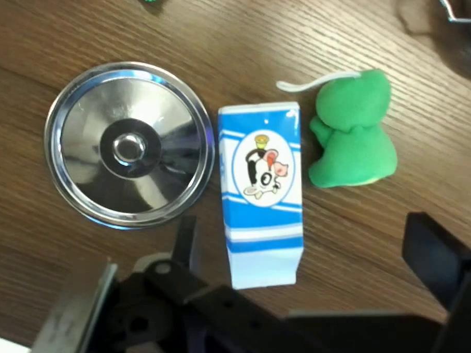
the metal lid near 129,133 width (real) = 0.099 m.
